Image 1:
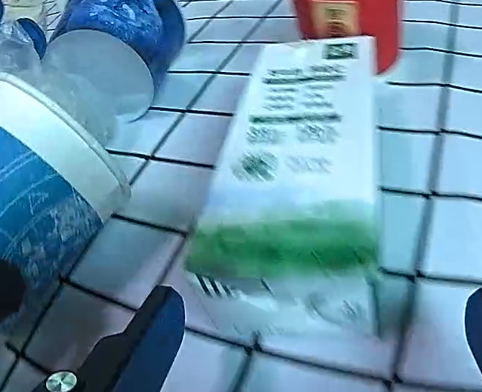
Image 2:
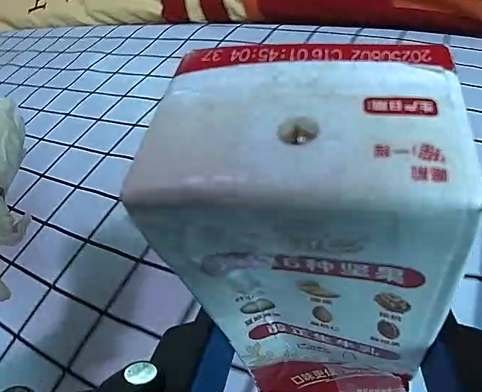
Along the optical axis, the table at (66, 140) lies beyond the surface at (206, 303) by 27.9 centimeters.
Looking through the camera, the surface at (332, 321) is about 8.4 centimeters away.
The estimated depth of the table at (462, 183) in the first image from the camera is 16.2 centimeters.
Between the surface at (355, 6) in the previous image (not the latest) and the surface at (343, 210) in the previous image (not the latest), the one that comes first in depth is the surface at (343, 210) in the previous image (not the latest).
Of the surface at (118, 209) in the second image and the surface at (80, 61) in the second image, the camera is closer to the surface at (118, 209) in the second image.
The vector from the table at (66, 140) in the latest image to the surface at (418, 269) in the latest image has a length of 35.8 centimeters.
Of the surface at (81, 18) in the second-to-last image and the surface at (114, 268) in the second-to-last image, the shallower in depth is the surface at (114, 268) in the second-to-last image.
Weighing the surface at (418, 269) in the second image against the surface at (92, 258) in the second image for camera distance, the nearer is the surface at (418, 269) in the second image.
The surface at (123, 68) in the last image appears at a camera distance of 45.0 centimeters.
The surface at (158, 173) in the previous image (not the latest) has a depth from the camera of 21.5 centimeters.
